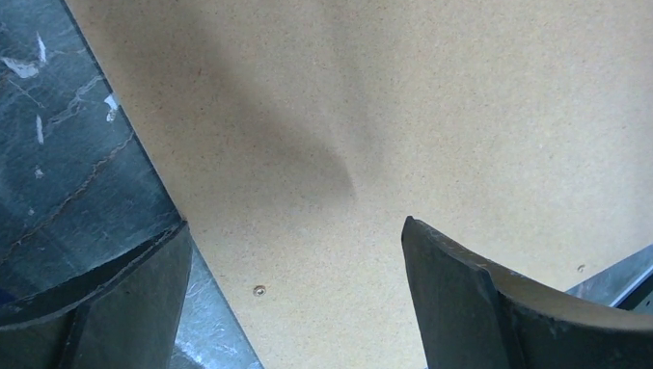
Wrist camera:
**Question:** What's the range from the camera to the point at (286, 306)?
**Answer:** approximately 18.9cm

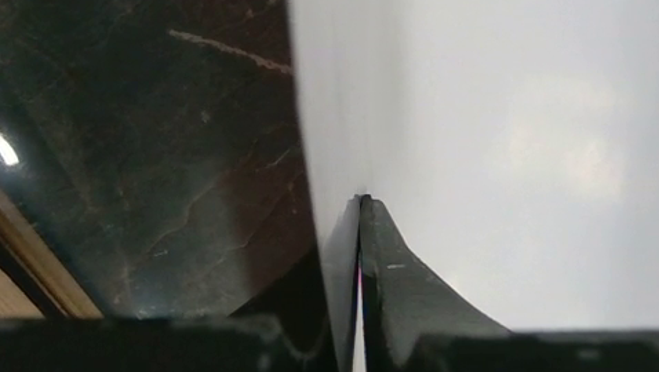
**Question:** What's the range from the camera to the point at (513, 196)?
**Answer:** approximately 23.1cm

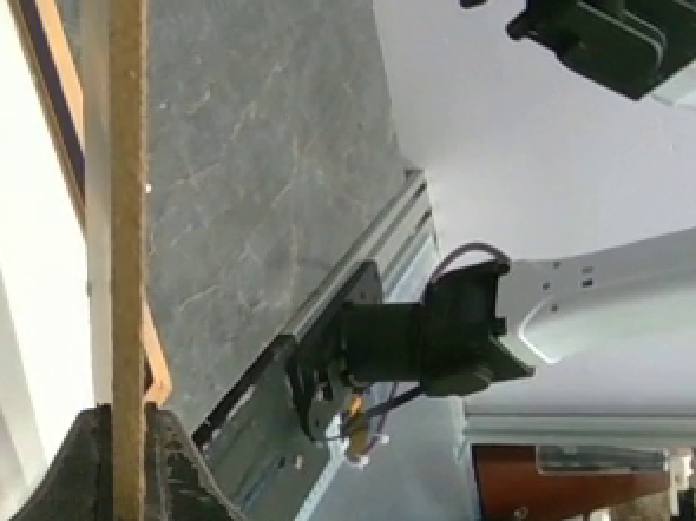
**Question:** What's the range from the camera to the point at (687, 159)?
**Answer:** approximately 101.6cm

